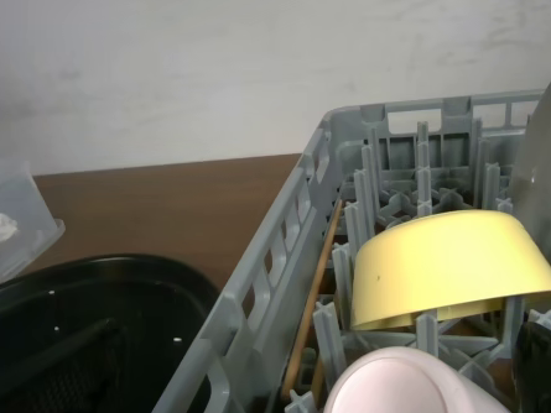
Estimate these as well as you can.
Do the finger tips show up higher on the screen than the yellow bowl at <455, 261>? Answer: no
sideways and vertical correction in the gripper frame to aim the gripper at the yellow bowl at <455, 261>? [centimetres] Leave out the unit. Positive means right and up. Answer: 6.7, -4.2
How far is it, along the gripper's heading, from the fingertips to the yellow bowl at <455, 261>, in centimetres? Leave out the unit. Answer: 9.6
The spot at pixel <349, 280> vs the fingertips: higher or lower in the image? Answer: higher
